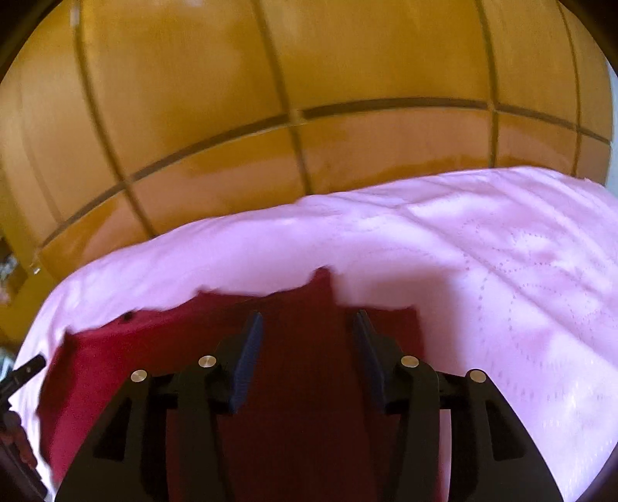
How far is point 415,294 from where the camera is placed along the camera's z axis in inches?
7.49

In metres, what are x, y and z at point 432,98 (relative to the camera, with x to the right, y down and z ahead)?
(0.207, -0.265, 0.294)

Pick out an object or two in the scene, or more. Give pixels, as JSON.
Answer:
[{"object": "garment", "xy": [116, 367]}]

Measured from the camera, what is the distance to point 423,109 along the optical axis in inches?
12.18

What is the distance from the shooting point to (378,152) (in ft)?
1.209

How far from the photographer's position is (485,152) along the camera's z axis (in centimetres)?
34.3

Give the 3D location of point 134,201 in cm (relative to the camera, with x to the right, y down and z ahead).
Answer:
(-39.5, -12.4, 42.5)

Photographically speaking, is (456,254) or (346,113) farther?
(346,113)

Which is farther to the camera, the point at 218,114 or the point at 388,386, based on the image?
the point at 218,114

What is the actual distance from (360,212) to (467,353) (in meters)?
0.209

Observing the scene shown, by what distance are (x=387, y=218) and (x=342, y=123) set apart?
0.610 ft

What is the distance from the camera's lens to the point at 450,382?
0.069 metres

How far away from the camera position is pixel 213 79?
0.281 metres

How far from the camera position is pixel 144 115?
304 mm

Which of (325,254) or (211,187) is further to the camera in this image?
(211,187)

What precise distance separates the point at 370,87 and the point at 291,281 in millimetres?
316

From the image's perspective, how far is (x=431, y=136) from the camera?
0.340 metres

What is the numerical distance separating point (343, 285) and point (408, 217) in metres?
0.122
